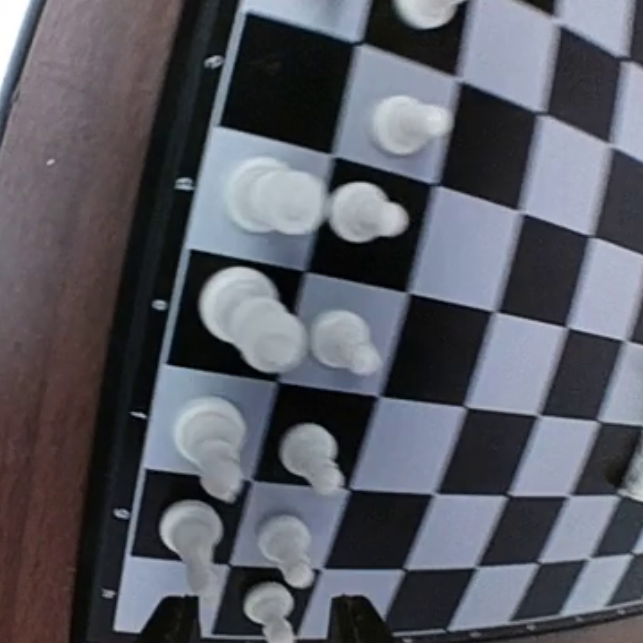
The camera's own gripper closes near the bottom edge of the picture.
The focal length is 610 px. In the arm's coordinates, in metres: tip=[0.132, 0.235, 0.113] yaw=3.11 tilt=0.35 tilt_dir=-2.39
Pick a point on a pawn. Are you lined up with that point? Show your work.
Pawn: at (269, 602)
Where the gripper would land: (197, 455)
Offset right in the picture ≈ 0.020 m
Offset up in the picture ≈ -0.055 m
Picture right, in the arm's axes = (cos(yaw), sin(yaw)) = (cos(3.11), sin(3.11)) = (-1.000, 0.032)
Picture up, in the arm's axes = (-sin(yaw), cos(yaw)) = (-0.032, -1.000)
Move = offset right × picture right + offset up × picture up = 0.020 × (-1.000, 0.032) + (-0.055) × (-0.032, -1.000) = (-0.018, 0.056) m
Goal = tip + move = (0.132, 0.235) + (-0.018, 0.056) = (0.114, 0.291) m
Length of the move = √((-0.018)² + 0.056²) = 0.059 m
Lined up (within 0.02 m)? 0.059 ≥ 0.02, so no
